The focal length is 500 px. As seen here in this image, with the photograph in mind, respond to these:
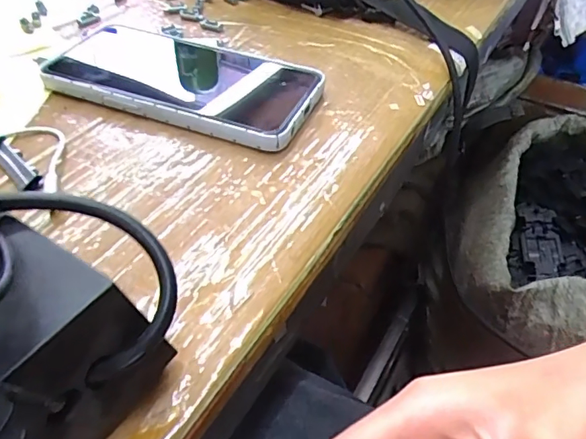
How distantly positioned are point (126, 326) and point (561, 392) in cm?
13.8

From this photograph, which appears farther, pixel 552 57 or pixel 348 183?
pixel 552 57

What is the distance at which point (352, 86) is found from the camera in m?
0.33

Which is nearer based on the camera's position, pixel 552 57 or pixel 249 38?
pixel 249 38

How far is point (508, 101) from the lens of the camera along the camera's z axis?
0.87 metres

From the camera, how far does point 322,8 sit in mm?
397

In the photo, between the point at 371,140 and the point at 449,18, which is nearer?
the point at 371,140

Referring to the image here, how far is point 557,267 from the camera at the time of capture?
63.4 centimetres

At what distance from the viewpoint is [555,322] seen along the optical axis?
0.59 m

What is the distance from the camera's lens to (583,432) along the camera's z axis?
144 mm

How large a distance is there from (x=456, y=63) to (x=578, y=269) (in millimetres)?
409

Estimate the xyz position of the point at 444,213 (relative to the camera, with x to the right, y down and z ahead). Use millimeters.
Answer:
(235, -10, 780)

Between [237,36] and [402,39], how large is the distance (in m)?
0.12

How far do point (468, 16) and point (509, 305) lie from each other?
0.34 metres

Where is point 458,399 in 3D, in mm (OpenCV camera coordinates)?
(55, 60, 166)

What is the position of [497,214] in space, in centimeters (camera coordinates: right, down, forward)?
(28.4, -0.7, 69.8)

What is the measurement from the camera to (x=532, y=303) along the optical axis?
1.949ft

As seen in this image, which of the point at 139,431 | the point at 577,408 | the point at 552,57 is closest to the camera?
the point at 577,408

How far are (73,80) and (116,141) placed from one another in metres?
0.06

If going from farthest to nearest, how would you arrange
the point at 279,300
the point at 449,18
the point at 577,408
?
the point at 449,18 → the point at 279,300 → the point at 577,408

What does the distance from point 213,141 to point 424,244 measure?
1.965 ft

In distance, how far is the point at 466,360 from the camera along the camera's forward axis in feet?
2.73

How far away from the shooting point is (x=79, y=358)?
14.5 centimetres
